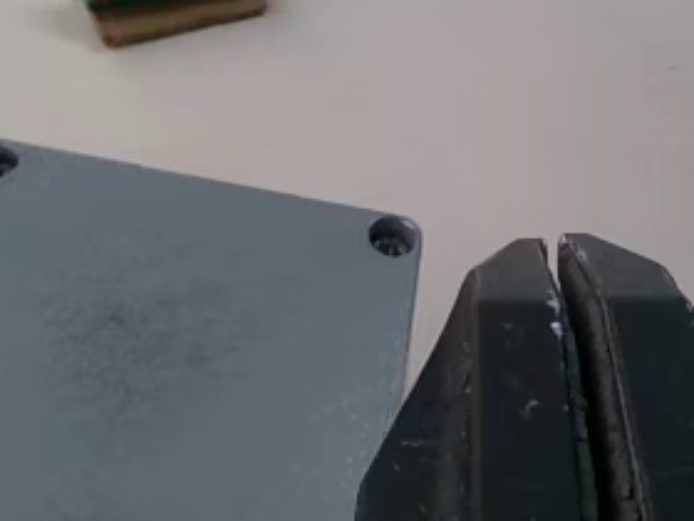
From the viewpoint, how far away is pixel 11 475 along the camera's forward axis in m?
0.114

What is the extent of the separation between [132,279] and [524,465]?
79mm

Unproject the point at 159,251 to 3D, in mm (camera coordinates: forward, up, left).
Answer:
(133, 1, 24)

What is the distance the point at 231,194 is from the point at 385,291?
2.6 cm

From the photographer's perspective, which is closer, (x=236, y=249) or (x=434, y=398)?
(x=434, y=398)

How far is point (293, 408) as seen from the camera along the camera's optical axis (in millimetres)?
122

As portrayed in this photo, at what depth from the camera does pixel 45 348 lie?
0.123 m

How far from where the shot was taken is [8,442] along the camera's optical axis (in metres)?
0.116

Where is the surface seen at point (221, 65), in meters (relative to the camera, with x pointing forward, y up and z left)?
(0.225, 0.045, 0.028)

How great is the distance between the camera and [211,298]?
5.09 inches

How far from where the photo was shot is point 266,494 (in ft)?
0.377

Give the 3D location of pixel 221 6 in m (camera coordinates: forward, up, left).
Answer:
(0.231, 0.060, 0.029)

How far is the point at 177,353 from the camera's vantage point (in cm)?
12.4

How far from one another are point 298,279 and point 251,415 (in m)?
0.021

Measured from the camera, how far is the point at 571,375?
0.070m

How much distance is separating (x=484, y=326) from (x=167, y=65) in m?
0.164

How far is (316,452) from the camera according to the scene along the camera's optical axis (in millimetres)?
118

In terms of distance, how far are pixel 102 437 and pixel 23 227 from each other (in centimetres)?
3.2
